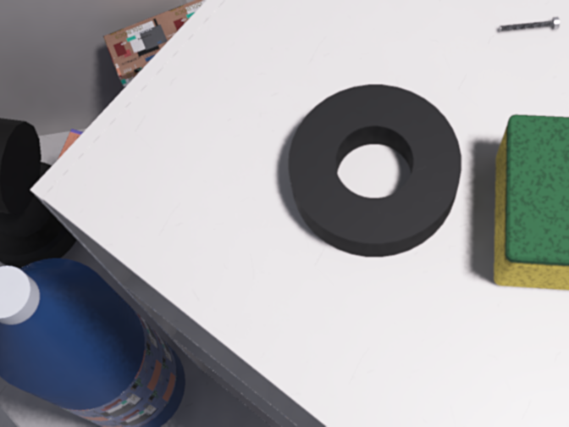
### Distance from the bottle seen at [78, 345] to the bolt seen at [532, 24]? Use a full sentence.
Taking depth into account, the bolt seen at [532, 24] and the bottle seen at [78, 345] are 0.327 m apart.

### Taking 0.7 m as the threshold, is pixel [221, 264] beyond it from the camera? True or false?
False.

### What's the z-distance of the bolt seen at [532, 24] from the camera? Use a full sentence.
Along the camera's viewing axis, the bolt seen at [532, 24] is 0.407 m out.

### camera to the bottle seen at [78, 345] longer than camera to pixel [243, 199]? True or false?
True.

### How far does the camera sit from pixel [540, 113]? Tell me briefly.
The distance from the camera to pixel [540, 113] is 0.396 m.

